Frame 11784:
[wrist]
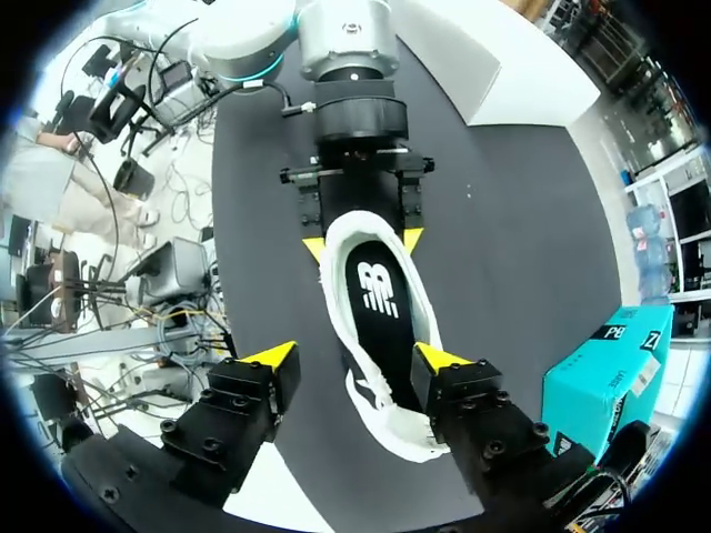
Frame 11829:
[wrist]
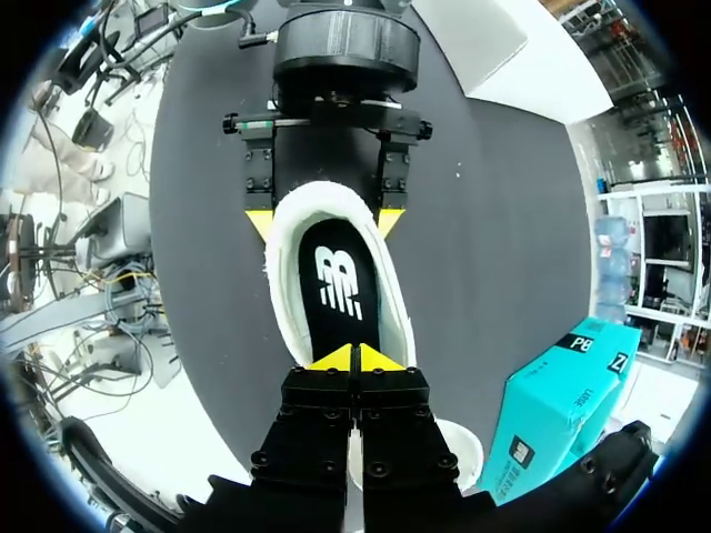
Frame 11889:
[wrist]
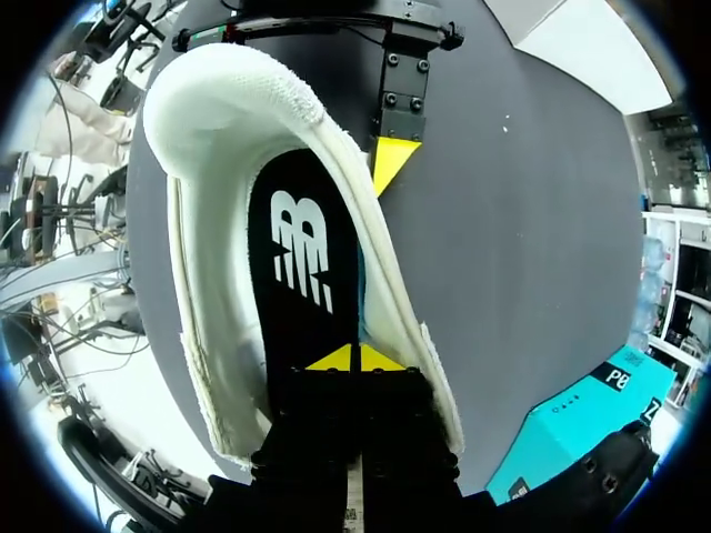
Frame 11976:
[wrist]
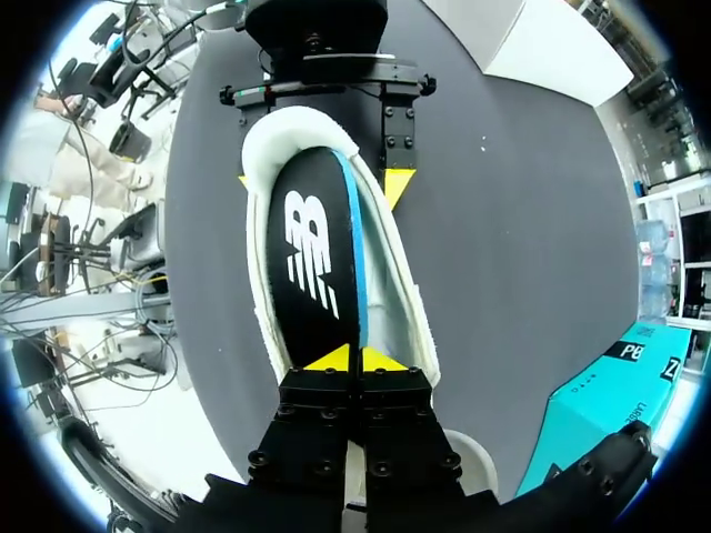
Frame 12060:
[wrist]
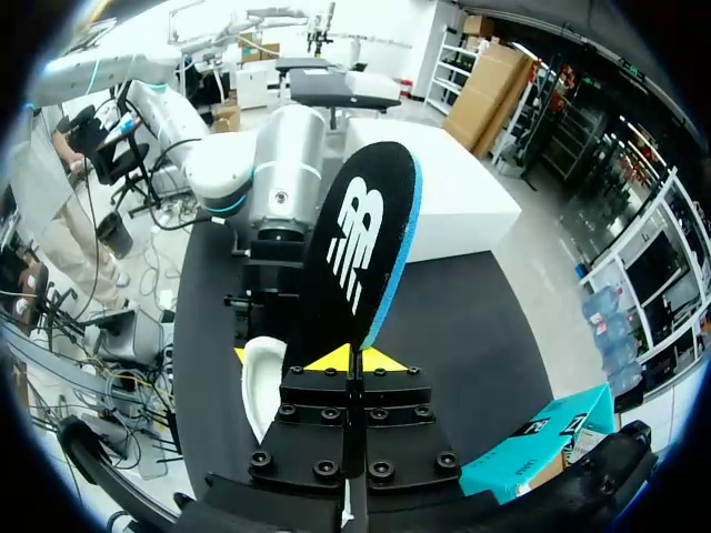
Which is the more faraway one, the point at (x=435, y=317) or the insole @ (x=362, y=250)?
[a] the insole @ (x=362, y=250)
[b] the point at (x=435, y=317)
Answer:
b
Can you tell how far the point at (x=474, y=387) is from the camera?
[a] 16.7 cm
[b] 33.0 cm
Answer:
b
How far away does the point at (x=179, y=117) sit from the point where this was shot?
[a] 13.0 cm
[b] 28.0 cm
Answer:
b
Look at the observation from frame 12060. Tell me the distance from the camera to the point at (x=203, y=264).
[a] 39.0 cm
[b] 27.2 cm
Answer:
a
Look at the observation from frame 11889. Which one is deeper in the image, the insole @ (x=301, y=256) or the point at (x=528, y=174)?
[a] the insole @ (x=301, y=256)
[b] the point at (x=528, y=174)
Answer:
b
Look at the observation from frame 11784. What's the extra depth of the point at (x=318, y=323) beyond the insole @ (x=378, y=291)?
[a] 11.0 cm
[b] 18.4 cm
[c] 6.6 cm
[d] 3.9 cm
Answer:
d
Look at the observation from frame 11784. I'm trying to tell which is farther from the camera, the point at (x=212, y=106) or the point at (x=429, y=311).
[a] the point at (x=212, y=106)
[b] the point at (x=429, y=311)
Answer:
a
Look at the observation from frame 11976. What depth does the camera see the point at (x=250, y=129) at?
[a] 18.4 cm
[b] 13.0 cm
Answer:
b
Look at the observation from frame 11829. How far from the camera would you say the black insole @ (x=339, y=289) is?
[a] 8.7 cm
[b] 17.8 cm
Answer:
b
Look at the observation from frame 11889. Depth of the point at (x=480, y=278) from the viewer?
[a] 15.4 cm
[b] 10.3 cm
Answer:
a
